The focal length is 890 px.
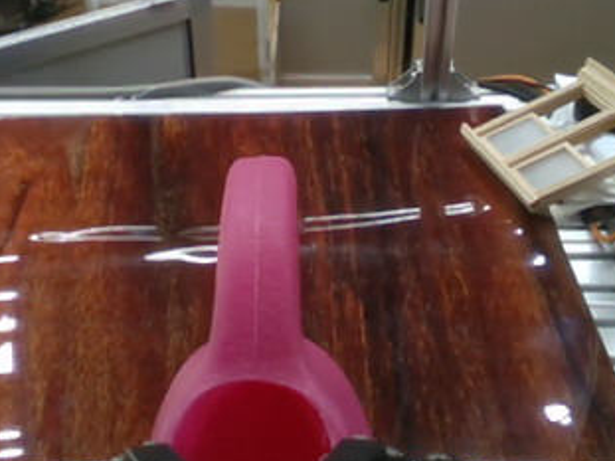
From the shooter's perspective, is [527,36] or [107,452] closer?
[107,452]

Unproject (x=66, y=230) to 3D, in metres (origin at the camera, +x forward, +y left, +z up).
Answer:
(0.791, 0.216, 0.000)

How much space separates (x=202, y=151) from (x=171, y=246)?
0.15 meters

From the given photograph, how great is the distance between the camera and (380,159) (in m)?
0.88

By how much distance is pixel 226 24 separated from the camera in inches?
81.39

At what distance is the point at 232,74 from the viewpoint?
7.023ft

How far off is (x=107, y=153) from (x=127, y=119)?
2.69 inches

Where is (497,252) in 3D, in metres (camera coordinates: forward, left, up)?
(0.761, -0.160, -0.018)

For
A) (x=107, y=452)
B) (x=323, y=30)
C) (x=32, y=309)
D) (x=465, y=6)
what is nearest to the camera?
(x=107, y=452)

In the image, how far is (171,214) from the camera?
2.652 ft

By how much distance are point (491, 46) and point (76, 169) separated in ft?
5.27

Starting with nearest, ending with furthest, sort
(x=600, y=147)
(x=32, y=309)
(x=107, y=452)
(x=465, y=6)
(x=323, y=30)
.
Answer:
(x=107, y=452) < (x=32, y=309) < (x=600, y=147) < (x=465, y=6) < (x=323, y=30)

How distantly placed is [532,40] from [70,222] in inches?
67.72

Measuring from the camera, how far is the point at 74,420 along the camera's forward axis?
2.031ft

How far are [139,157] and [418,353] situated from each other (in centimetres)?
36.9

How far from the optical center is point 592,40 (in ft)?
7.43

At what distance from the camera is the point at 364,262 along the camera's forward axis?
0.75 m

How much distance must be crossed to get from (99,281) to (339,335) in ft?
0.67

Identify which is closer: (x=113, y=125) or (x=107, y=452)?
(x=107, y=452)

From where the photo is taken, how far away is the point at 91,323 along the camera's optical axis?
69.5cm

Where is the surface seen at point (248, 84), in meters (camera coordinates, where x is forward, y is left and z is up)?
(1.002, 0.067, 0.165)

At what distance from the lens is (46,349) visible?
2.210 ft

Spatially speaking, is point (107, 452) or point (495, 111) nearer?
point (107, 452)
